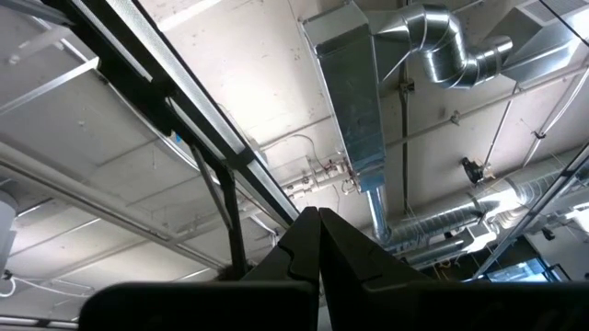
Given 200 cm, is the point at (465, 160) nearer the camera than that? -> Nope
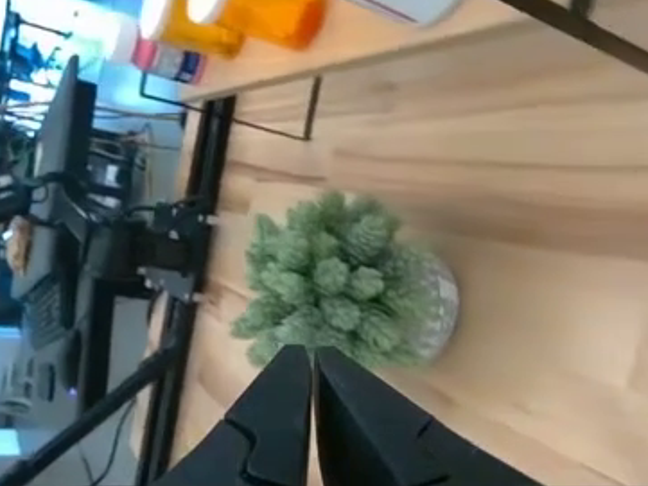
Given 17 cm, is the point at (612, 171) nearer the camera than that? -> Nope
